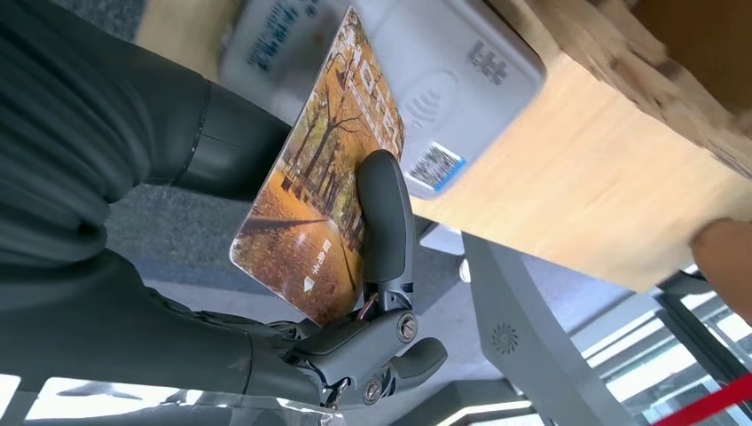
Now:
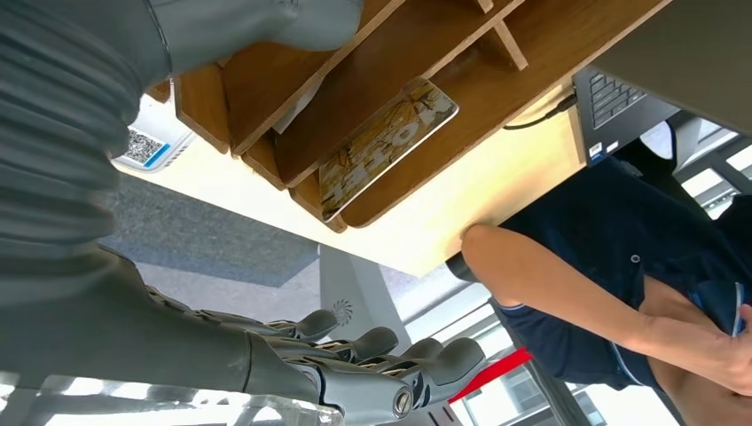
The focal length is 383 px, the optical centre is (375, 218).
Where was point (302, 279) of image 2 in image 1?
[444, 304]
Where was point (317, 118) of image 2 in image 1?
out of view
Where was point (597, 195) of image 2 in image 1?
out of view
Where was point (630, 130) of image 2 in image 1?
out of view
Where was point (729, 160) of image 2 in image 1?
out of view
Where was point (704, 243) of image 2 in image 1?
out of view
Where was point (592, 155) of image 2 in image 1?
out of view
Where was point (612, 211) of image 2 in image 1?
out of view
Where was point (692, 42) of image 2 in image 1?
out of view
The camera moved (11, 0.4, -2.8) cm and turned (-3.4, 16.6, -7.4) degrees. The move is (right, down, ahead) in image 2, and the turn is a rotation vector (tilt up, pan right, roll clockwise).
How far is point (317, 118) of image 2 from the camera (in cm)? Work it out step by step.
Match in image 1: out of view, so can't triangulate
Depth by eye ≈ 15.1 cm
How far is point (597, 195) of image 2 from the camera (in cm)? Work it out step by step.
Match in image 1: out of view, so can't triangulate
Depth by eye ≈ 65.9 cm
